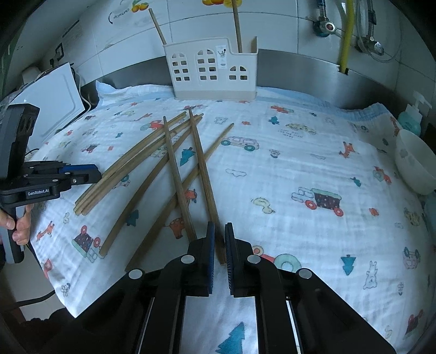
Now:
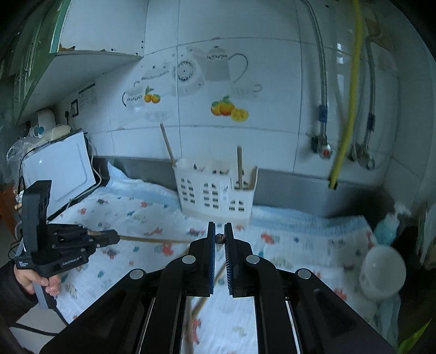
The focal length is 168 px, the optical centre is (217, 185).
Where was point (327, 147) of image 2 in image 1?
[330, 23]
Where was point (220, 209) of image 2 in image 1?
[218, 80]
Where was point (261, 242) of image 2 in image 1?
[272, 111]
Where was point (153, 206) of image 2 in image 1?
[143, 102]
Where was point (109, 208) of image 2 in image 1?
[96, 119]
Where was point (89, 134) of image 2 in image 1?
[75, 65]
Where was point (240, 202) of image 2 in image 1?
[241, 69]
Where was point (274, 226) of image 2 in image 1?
[284, 102]
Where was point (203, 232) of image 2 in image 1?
[200, 106]
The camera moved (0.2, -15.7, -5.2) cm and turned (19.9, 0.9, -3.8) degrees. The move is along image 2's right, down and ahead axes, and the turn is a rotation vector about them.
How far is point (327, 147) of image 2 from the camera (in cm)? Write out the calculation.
In image 1: (330, 23)
Lens distortion: too large to triangulate
Estimated depth ≈ 30.3 cm
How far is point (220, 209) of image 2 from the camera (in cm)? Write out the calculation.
In image 1: (218, 80)
Lens distortion: too large to triangulate
Estimated depth ≈ 39.9 cm
